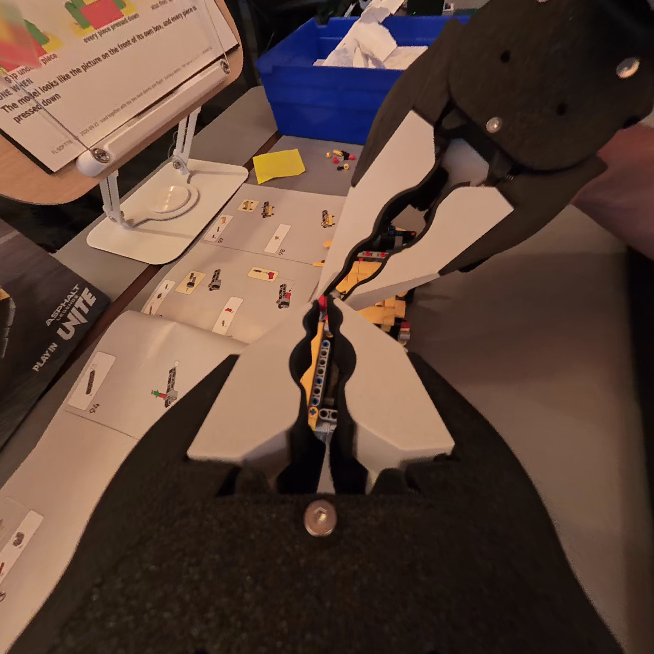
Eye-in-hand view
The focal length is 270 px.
The point at (244,457) vs the point at (188,300), which is nearer the lens? Answer in a sentence. Answer: The point at (244,457) is closest.
Can you tell how far the point at (628,386) is from the camera? Tell me briefly. Answer: Maybe 22.9 cm.
Give the depth of the point at (459,416) relative to the camera. Answer in a sentence. Answer: It's roughly 7.3 cm from the lens.
Using depth, how far is the point at (55,245) from the point at (309,471)? Tell me briefly. Answer: Roughly 184.6 cm in a straight line.
depth of the point at (55,245)
Tell me briefly. Answer: About 137.2 cm from the camera.
Find the distance between the point at (459,416) and the point at (14,444). Answer in a sentence. Answer: I get 38.2 cm.
Report the depth value at the point at (14,444). Answer in a sentence. Answer: The depth is 25.5 cm.
Range to the point at (309,471)? Tell me briefly. Answer: Roughly 21.9 cm from the viewpoint.
